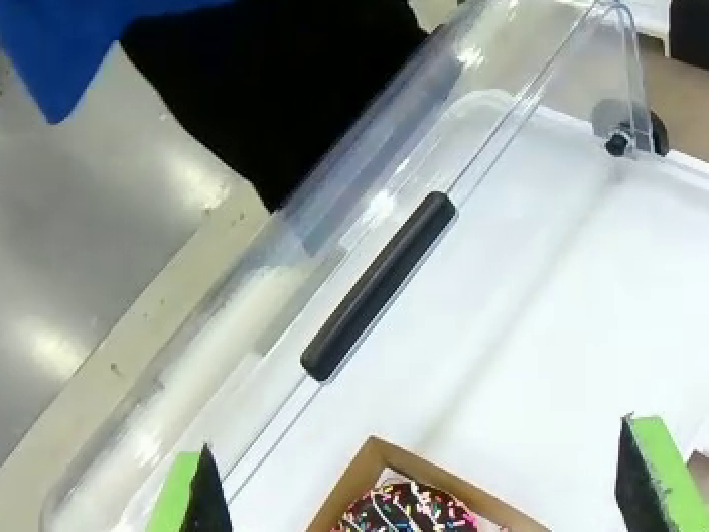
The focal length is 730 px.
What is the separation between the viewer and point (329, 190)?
35.9 centimetres

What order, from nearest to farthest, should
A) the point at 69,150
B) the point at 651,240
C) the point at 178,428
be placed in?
the point at 178,428
the point at 651,240
the point at 69,150

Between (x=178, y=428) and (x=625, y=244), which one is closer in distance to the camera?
(x=178, y=428)

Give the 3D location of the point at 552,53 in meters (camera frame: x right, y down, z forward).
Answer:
(0.099, -0.106, 0.345)

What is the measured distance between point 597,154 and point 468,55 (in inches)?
7.48

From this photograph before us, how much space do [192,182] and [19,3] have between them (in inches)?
62.35

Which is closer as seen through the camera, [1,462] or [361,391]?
[361,391]

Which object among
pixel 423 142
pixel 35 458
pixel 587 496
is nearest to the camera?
pixel 423 142

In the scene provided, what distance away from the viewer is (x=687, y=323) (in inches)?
16.85

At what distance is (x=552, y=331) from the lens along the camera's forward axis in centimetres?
46.1

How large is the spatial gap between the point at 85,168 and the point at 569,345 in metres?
2.16

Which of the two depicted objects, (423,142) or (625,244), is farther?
(625,244)

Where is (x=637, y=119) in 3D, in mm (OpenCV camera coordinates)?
(182, -93, 439)

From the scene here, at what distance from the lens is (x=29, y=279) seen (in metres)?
2.14

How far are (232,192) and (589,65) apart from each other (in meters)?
1.66

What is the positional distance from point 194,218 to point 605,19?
5.732ft

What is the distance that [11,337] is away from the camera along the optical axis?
203.5cm

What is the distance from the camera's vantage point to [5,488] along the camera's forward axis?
1.74 metres

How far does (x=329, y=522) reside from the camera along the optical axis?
43.0 centimetres

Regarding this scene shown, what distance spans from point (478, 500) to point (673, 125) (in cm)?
31.4

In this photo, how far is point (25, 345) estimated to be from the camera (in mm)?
2000

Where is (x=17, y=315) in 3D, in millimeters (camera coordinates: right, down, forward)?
(-1033, 159, 2072)

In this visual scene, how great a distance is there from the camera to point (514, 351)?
465 mm
